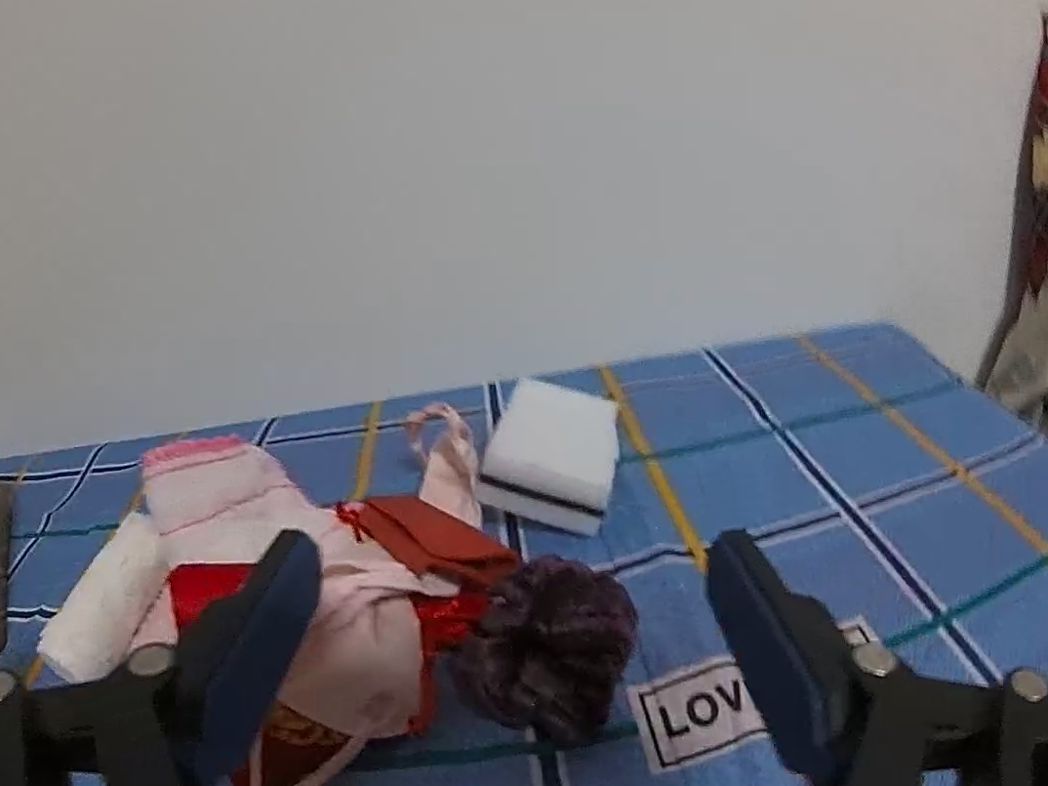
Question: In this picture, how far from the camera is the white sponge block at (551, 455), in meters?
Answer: Somewhere near 0.257m.

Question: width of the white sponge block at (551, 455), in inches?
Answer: About 2.2in, judging by the image.

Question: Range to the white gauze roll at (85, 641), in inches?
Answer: The camera is 6.3in from the white gauze roll at (85, 641).

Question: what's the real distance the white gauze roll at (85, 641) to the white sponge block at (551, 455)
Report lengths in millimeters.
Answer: It's about 206mm.

